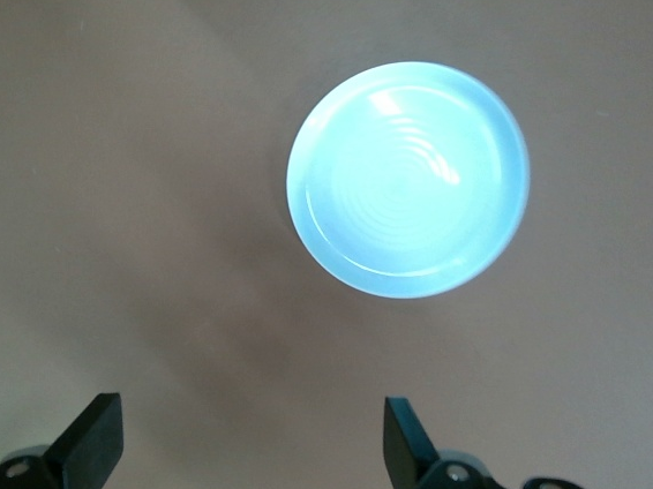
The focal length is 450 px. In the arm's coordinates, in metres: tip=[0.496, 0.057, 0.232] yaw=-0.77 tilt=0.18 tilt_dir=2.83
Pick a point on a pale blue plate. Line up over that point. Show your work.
Pale blue plate: pixel (407, 174)
Going straight down, the gripper lands at: (314, 261)
Gap right in the picture ~ 0.076 m
Gap up in the picture ~ 0.075 m
Picture right, in the arm's axes = (cos(yaw), sin(yaw)) = (cos(-0.77), sin(-0.77)) = (0.718, -0.696)
Picture up, in the arm's axes = (-sin(yaw), cos(yaw)) = (0.696, 0.718)
Move = gap right * picture right + gap up * picture up = 0.076 * (0.718, -0.696) + 0.075 * (0.696, 0.718) = (0.107, 0.001) m
New position = tip + move = (0.496, 0.057) + (0.107, 0.001) = (0.603, 0.058) m
Distance to move = sqrt(0.107**2 + 0.001**2) = 0.107 m
Lined up before the move (within 0.02 m)? 0.107 >= 0.02, so no
